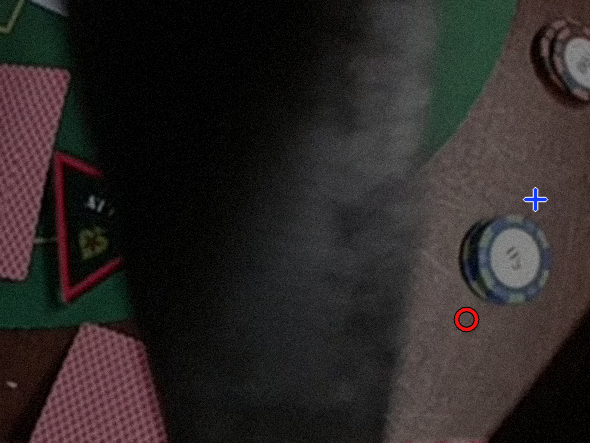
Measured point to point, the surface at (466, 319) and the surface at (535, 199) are 6.9 cm apart.
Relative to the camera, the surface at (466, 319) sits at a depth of 30.0 cm.
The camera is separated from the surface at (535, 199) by 31.4 cm.
